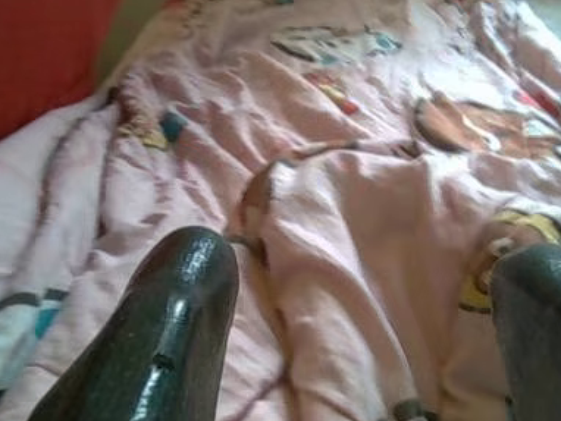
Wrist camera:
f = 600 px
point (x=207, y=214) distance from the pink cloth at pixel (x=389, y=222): 19 cm
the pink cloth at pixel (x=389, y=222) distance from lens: 40 cm
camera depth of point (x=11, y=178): 48 cm
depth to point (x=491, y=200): 38 cm
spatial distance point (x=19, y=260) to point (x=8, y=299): 4 cm
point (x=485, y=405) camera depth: 34 cm
